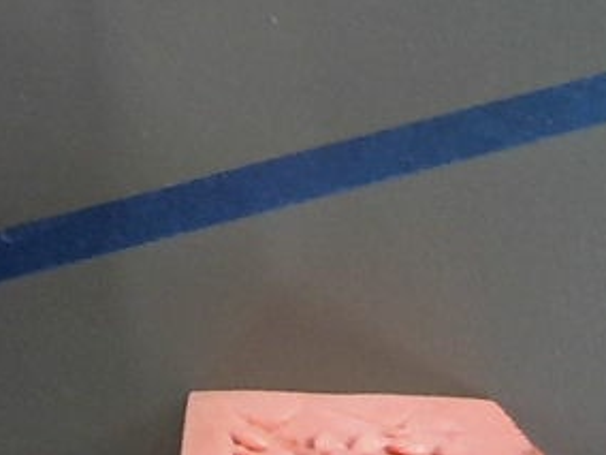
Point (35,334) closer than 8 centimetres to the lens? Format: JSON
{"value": false}
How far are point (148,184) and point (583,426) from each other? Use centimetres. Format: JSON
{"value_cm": 10.1}
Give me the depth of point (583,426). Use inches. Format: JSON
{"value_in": 8.1}
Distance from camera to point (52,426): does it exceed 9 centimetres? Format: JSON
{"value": true}
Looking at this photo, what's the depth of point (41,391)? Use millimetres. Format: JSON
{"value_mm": 196}
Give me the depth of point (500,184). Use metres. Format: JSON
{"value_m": 0.198}
